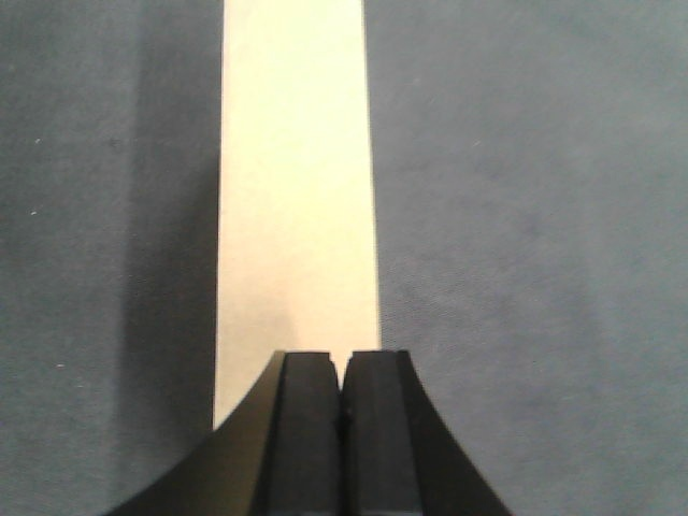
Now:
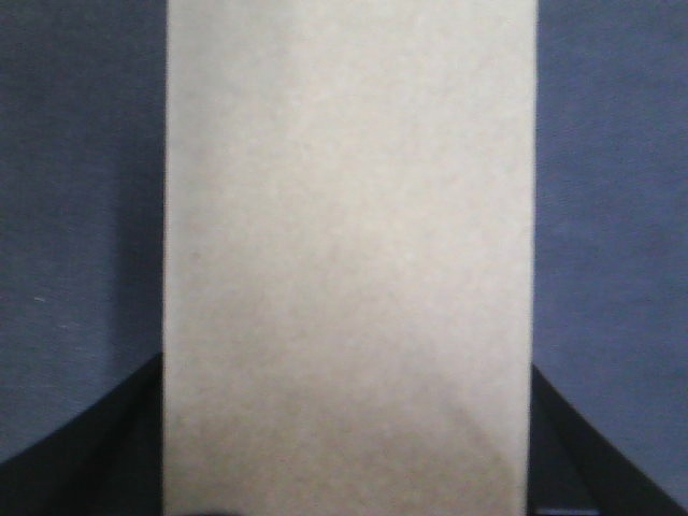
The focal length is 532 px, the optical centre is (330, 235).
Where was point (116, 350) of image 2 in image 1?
[119, 403]
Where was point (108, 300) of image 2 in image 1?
[113, 364]
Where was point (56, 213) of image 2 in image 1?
[77, 301]
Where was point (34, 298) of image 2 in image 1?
[57, 365]
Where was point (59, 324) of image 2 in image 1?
[75, 384]
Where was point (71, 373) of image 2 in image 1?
[83, 423]
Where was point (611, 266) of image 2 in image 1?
[472, 324]
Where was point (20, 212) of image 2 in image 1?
[51, 301]
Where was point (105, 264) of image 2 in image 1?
[113, 337]
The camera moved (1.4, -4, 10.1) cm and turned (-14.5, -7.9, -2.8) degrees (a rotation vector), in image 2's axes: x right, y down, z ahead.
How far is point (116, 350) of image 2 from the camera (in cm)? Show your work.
Same point in image 1: (119, 403)
Lens distortion: small
Corrected for the turn = (119, 403) rotated by (14.5, 7.9, 2.8) degrees = (203, 251)
Parallax in y = 251 - 350 = -99 px
Pixels from centre = 251 - 235 = 16 px
Depth = (focal length * move down - pixels from centre * move ahead) / parallax = (532 * (-4) - 16 * 10.1) / (-99) = (-2128 - 161.6) / (-99) = -2289.6 / (-99) = 23.1 cm
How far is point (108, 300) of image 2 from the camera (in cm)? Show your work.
Same point in image 1: (113, 364)
Lens distortion: small
Corrected for the turn = (113, 364) rotated by (14.5, 7.9, 2.8) degrees = (197, 216)
Parallax in x = 197 - 108 = 89 px
Pixels from centre = 197 - 330 = -133 px
Depth = (focal length * move right - pixels from centre * move ahead) / parallax = (532 * 1.4 - (-133) * 10.1) / 89 = (744.8 - (-1343.3)) / 89 = 2088.1 / 89 = 23.5 cm
